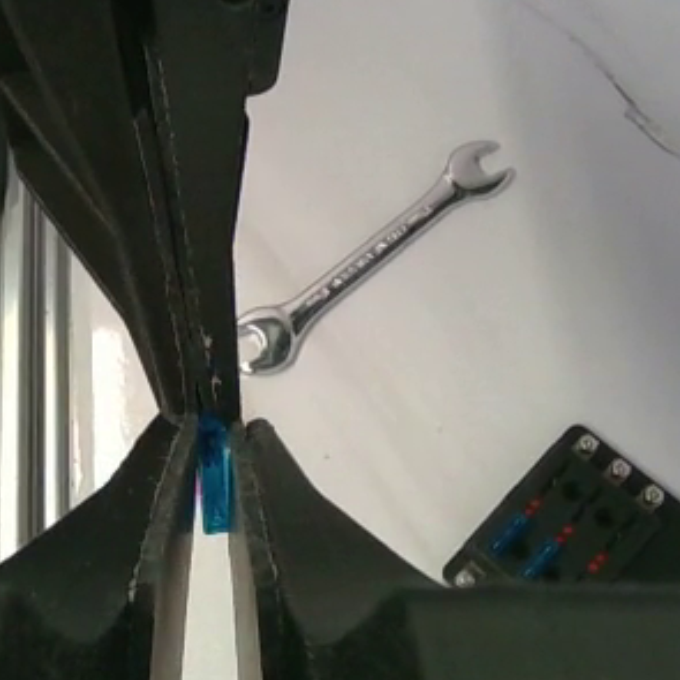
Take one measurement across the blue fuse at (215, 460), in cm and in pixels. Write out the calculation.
Physical size ≈ 2.0 cm
Endpoints: (215, 418), (215, 533)
Size in pixels = 533 − 418 = 115 px
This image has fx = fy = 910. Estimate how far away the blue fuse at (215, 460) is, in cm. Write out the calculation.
Distance = focal length × physical size / size in pixels = 910 × 2.0 / 115 = 15.8 cm
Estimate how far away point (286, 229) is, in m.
0.44
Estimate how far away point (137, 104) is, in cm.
14.3
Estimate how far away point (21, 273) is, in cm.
46.5
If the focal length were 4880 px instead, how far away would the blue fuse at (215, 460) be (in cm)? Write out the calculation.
Distance = focal length × physical size / size in pixels = 4880 × 2.0 / 115 = 84.9 cm
